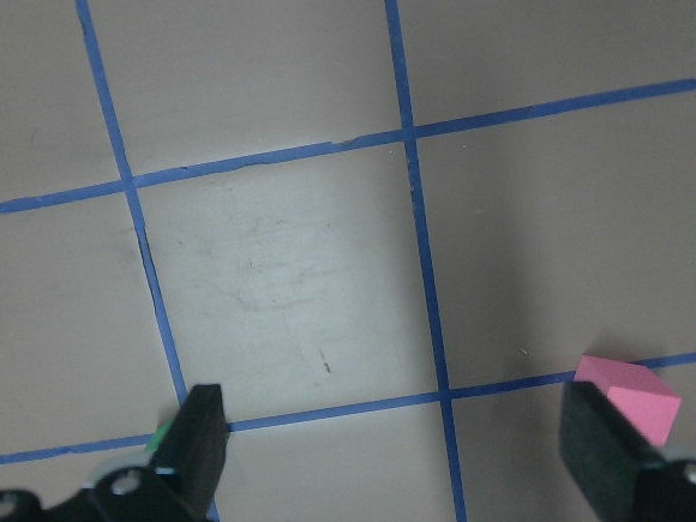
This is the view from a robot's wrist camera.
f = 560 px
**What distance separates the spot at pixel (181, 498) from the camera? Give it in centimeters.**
Depth: 10.9 centimeters.

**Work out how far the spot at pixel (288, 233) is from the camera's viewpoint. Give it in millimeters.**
I'd estimate 482 millimeters.

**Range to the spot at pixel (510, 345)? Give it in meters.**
About 0.502 meters from the camera.

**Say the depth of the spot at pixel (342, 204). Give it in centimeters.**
It's roughly 47.5 centimeters from the lens.

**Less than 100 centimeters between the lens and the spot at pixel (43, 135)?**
yep

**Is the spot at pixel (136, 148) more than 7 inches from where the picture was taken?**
yep

